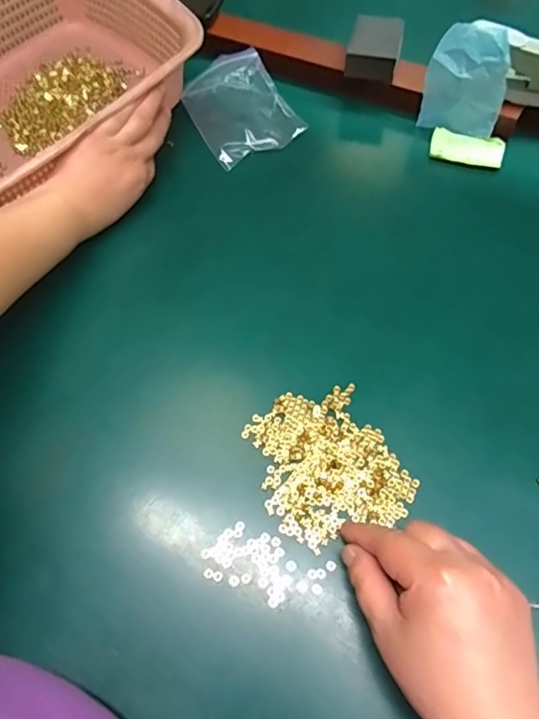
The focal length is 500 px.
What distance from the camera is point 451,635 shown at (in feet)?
0.78

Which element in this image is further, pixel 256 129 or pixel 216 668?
pixel 256 129

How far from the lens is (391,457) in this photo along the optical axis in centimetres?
35.0

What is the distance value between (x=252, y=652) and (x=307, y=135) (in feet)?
1.48

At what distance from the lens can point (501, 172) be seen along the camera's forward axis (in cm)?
48.5

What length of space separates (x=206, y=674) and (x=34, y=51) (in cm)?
61.7

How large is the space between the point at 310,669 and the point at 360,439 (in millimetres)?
146

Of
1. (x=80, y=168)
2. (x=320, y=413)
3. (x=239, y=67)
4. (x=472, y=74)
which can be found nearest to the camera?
(x=320, y=413)

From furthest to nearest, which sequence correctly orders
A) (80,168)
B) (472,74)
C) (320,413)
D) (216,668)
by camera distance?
1. (472,74)
2. (80,168)
3. (320,413)
4. (216,668)

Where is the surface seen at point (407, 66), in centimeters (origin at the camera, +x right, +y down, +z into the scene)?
(14.7, -31.1, 53.3)

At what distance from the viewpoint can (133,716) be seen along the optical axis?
0.28m

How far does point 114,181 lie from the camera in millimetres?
434

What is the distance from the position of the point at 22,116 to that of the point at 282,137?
0.27 meters

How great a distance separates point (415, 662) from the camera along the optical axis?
0.24m

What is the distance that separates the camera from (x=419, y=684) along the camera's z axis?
9.37 inches

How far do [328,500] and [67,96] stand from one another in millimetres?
480

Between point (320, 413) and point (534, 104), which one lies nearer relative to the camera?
point (320, 413)

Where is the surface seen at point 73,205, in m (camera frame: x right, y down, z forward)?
(-0.160, -0.125, 0.408)

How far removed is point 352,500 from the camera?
0.33m

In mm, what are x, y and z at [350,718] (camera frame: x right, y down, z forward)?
(45, 200, 280)

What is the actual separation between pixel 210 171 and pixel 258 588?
0.38m

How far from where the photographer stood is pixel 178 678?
0.968ft
